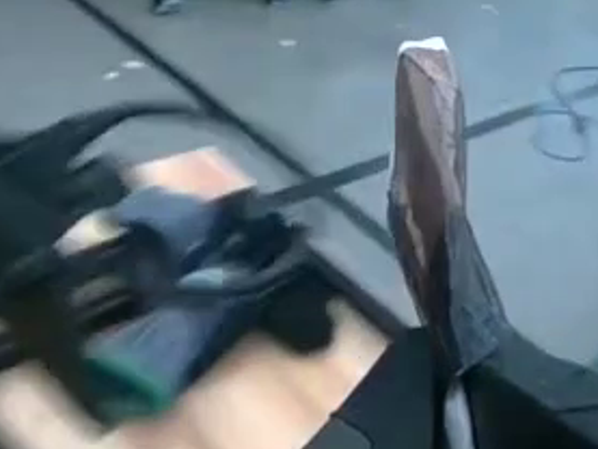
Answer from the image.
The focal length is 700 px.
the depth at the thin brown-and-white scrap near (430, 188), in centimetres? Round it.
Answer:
9 cm
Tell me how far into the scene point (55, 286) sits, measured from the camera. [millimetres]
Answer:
285 mm
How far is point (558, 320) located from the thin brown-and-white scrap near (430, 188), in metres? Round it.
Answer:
1.85 m
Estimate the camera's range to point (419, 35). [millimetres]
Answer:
3232 mm
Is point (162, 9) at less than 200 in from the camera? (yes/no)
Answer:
yes
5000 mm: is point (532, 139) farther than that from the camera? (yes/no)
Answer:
no
